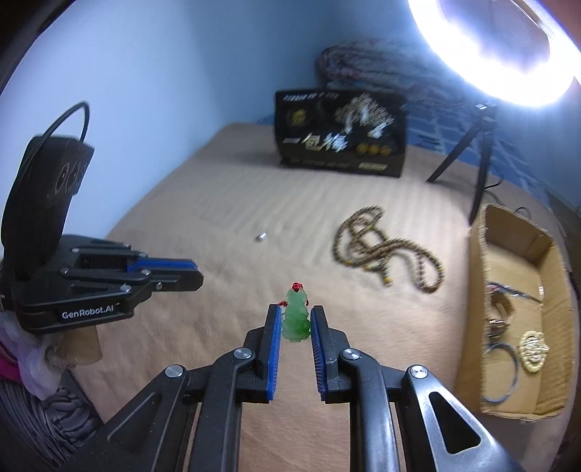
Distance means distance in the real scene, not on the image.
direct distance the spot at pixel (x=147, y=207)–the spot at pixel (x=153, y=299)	24.8 centimeters.
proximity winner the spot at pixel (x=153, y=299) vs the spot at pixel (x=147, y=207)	The spot at pixel (x=153, y=299).
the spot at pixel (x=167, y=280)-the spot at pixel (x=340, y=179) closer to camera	The spot at pixel (x=167, y=280).
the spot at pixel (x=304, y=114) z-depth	33.7 centimeters.
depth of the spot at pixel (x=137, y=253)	14.9 centimeters.
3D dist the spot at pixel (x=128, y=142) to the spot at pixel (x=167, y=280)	45.5 centimeters.
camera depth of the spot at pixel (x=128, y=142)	36.4 centimeters.
